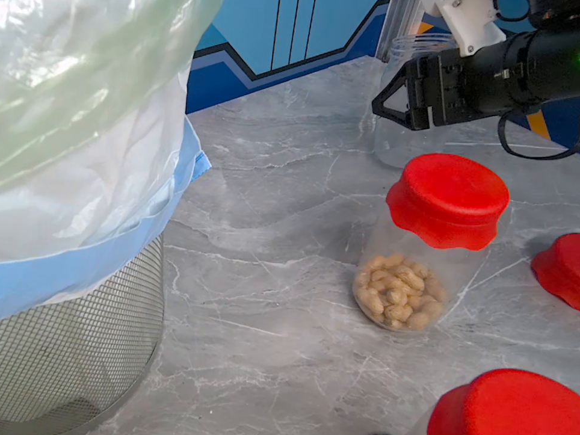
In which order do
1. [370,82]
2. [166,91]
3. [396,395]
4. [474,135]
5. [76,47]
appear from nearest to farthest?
[76,47] → [166,91] → [396,395] → [474,135] → [370,82]

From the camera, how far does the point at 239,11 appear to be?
0.601 m

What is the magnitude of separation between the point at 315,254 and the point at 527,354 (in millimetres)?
184

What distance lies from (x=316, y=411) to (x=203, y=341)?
0.335 feet

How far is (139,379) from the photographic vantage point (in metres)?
0.293

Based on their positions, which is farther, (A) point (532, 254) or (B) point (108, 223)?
(A) point (532, 254)

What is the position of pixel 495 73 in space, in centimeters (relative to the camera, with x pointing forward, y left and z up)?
(42.5, -16.9, 11.8)

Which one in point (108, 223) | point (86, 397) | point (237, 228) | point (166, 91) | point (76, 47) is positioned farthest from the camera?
point (237, 228)

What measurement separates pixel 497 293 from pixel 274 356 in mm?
224

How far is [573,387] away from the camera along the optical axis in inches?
15.29

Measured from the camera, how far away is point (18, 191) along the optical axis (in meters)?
0.110

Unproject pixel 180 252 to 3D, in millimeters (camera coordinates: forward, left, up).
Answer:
(408, 116, -34)

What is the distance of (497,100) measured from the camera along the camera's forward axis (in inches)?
17.15

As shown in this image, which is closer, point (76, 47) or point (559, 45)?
point (76, 47)

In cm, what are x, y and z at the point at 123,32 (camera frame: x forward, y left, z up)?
(10.7, 4.7, 4.9)

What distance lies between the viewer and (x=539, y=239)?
51.2 cm

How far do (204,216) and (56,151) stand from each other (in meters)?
0.341

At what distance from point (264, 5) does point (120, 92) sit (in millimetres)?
571

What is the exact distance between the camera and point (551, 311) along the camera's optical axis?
441 millimetres

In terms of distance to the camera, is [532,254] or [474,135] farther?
[474,135]

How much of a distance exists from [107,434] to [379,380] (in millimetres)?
218

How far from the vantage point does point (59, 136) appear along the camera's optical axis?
0.110m

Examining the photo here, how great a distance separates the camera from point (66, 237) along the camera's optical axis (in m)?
0.131
